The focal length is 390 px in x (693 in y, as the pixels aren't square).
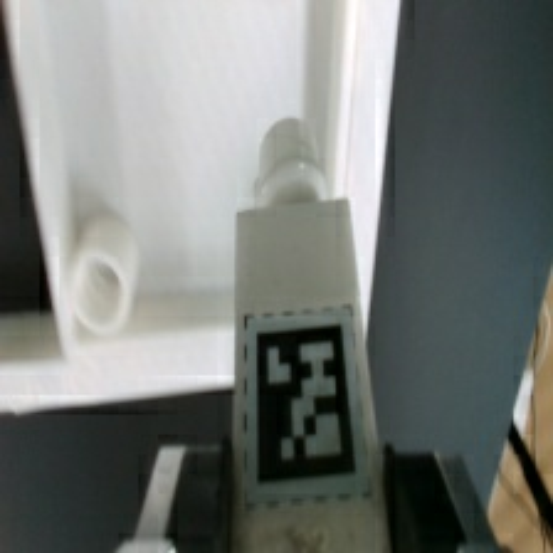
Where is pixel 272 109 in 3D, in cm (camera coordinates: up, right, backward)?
(5.4, -0.5, -23.1)

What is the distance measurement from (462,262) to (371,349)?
0.073 meters

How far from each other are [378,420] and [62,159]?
248 millimetres

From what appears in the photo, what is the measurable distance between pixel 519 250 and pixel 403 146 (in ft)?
0.350

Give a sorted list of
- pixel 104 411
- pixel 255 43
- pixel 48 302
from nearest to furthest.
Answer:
pixel 255 43 < pixel 48 302 < pixel 104 411

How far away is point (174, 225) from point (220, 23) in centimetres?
7.6

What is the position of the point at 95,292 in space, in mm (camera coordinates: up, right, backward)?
(-7, -112, -236)

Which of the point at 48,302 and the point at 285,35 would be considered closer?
the point at 285,35

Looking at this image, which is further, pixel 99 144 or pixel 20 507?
pixel 20 507

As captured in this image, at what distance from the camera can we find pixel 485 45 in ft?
0.767

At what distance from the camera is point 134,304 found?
0.248 metres

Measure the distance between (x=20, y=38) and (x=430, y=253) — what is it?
259 millimetres

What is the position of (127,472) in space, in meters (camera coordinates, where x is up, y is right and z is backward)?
(-0.088, -0.119, -0.305)

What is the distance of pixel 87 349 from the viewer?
0.236 m

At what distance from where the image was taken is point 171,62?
0.709 feet

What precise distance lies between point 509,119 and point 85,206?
0.266 metres

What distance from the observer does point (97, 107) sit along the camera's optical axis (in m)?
0.219

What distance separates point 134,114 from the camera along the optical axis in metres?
0.222

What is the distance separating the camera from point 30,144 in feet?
0.713

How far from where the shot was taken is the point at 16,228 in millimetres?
235

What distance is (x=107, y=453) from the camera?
0.972 ft

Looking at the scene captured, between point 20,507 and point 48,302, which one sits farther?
point 20,507

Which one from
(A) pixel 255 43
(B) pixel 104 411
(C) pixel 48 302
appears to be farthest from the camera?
(B) pixel 104 411
